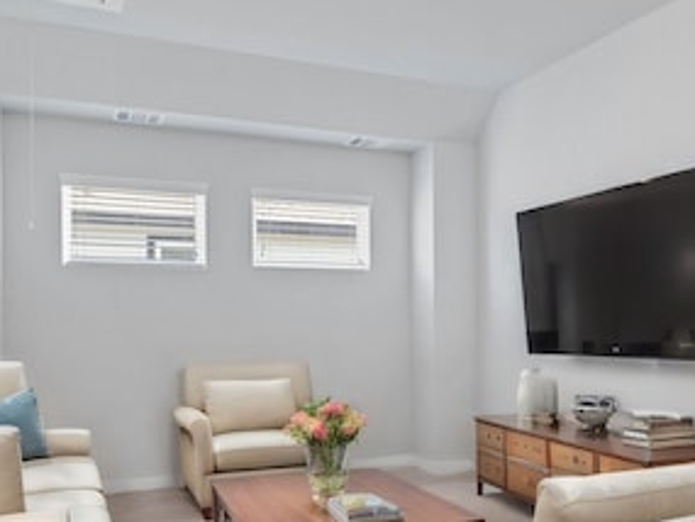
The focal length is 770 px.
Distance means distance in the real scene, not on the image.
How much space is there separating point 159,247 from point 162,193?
39 centimetres

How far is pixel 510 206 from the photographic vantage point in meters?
5.58

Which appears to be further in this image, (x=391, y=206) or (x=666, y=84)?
(x=391, y=206)

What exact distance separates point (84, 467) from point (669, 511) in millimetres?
3286

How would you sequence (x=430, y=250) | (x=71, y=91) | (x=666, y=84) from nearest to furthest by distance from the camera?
(x=666, y=84) → (x=71, y=91) → (x=430, y=250)

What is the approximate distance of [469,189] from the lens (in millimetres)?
6091

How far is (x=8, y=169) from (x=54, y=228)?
464mm

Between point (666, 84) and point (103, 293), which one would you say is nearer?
point (666, 84)

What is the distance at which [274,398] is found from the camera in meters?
5.39

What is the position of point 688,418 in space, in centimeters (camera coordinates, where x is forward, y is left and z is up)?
(364, -173, -79)

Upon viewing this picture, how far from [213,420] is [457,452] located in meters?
1.92

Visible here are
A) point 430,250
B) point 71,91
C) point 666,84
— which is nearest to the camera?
point 666,84

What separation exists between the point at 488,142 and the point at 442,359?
1717 mm

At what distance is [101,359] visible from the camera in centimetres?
560

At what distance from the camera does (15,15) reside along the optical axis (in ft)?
15.4

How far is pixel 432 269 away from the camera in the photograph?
235 inches

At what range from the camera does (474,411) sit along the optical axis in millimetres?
5945

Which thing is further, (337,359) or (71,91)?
(337,359)

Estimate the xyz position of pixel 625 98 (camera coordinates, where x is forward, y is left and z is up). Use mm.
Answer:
(4400, -1633, 943)

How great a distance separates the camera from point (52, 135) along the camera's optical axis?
562cm

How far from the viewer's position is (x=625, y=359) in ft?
14.3

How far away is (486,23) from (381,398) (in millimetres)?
3099

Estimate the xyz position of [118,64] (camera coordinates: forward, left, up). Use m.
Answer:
(5.00, 1.35, 1.17)
